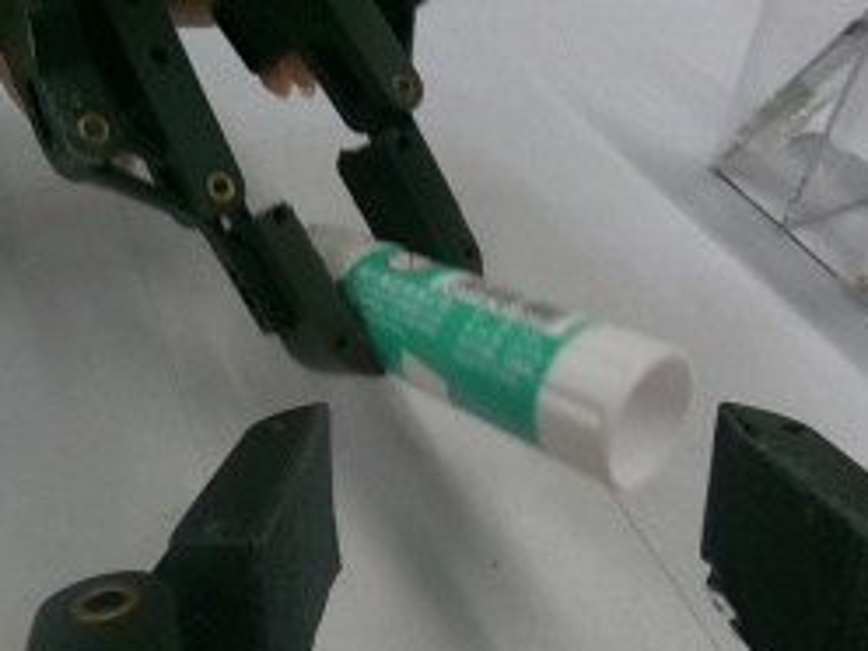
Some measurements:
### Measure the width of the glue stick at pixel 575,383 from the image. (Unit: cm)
About 2.2 centimeters.

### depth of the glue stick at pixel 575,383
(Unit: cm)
About 12.2 centimeters.

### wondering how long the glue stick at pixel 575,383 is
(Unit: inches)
About 2.5 inches.

